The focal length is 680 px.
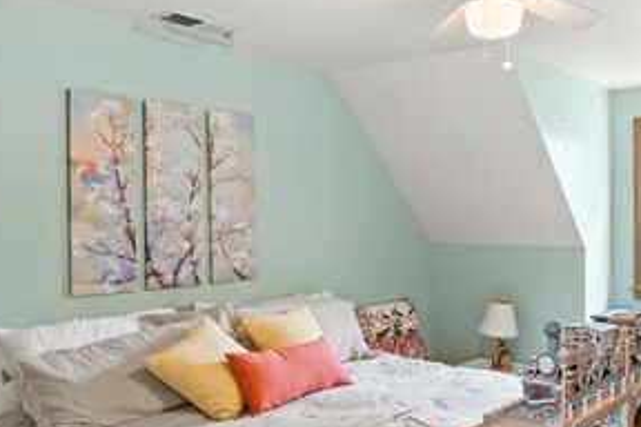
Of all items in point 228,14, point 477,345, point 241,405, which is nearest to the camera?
point 241,405

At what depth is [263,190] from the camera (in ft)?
13.4

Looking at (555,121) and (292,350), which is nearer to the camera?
(292,350)

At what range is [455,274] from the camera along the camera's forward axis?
5.16 m

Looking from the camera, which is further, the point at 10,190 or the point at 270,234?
the point at 270,234

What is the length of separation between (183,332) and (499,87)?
2255mm

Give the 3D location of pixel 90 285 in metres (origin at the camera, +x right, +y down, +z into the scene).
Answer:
(-1.05, 0.35, 3.38)

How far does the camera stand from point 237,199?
3.94 meters

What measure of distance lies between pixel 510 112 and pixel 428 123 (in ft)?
1.94

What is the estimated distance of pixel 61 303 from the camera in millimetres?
3318

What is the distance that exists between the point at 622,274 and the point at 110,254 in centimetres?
353

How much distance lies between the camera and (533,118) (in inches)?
157

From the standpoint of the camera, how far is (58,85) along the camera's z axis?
335cm

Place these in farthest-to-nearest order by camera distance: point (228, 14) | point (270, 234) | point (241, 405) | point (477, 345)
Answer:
point (477, 345), point (270, 234), point (228, 14), point (241, 405)

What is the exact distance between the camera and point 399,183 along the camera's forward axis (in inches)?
196

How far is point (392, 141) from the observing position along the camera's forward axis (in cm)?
470

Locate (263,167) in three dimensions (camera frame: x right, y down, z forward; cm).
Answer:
(-31, -25, 410)

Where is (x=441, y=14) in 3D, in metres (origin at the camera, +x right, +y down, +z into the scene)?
(0.59, -0.94, 3.26)

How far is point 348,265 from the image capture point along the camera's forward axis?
180 inches

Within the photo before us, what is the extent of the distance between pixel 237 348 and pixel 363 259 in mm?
1808

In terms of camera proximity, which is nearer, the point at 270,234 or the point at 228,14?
the point at 228,14

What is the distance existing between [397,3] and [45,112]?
5.41ft

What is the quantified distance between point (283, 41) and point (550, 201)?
201 centimetres
